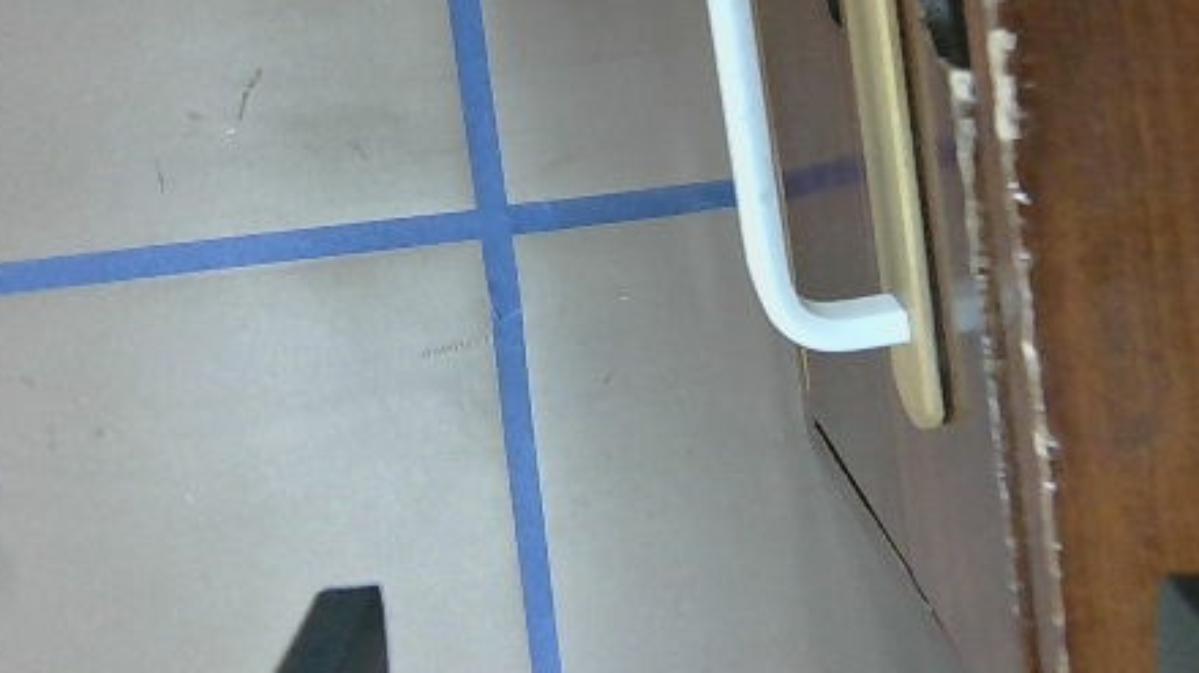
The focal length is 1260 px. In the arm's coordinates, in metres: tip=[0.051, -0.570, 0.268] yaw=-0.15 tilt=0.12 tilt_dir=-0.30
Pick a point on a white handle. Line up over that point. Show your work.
White handle: at (824, 325)
Spot straight below the gripper: (616, 229)
Gap right in the picture ≈ 0.031 m
Gap up in the picture ≈ 0.009 m (as if seen from straight overhead; perspective puts the point's pixel below the landing spot)
Picture right, in the arm's axes = (cos(yaw), sin(yaw)) = (cos(-0.15), sin(-0.15)) = (0.989, -0.149)
Picture up, in the arm's axes = (-sin(yaw), cos(yaw)) = (0.149, 0.989)
Move = gap right × picture right + gap up × picture up = 0.031 × (0.989, -0.149) + 0.009 × (0.149, 0.989) = (0.032, 0.004) m
Goal = tip + move = (0.051, -0.570) + (0.032, 0.004) = (0.083, -0.566) m
Distance to move = √(0.032² + 0.004²) = 0.032 m
Already lined up (within 0.02 m)? 0.032 ≥ 0.02, so no
